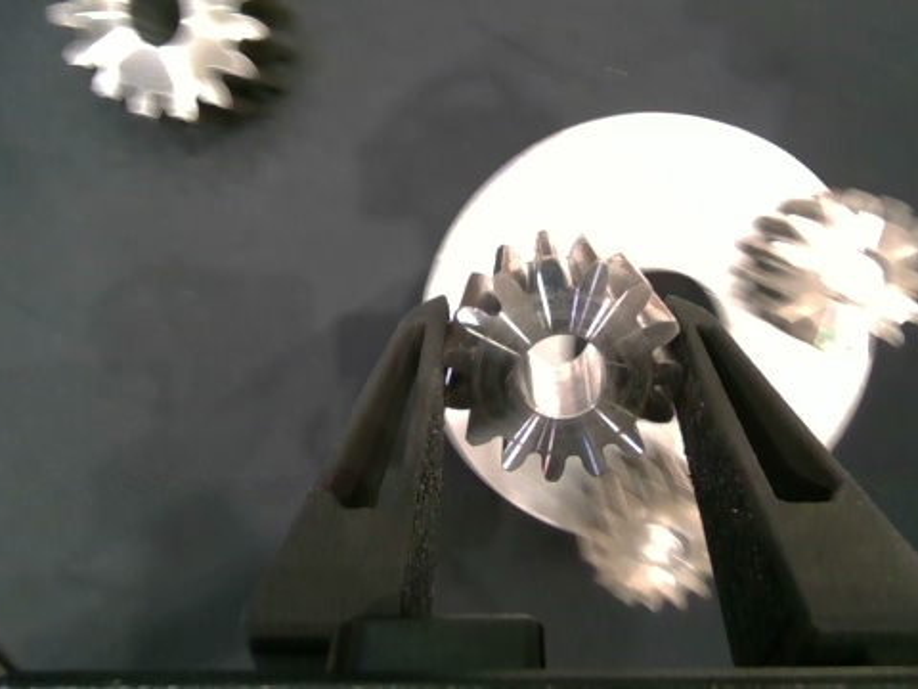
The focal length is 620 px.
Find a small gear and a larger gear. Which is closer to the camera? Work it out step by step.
Small gear: pixel (840, 257), depth ≈ 17.2 cm
Larger gear: pixel (563, 324), depth ≈ 10.6 cm
Compare the depths: 10.6 < 17.2
Answer: larger gear
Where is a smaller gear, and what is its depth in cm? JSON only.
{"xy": [639, 534], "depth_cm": 18.4}
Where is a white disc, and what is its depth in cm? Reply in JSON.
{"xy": [656, 182], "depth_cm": 18.7}
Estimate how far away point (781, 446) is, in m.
0.087
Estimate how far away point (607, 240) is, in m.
0.192
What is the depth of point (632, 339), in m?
0.106
